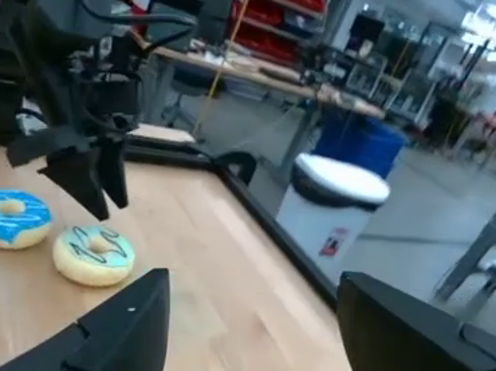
Query: Left or right of the claw is the donut seen at column 7, row 213?
Result: left
Query: Along the tool's pointing axis, how far past the tip is the donut seen at column 7, row 213?
Result: 12.5 inches
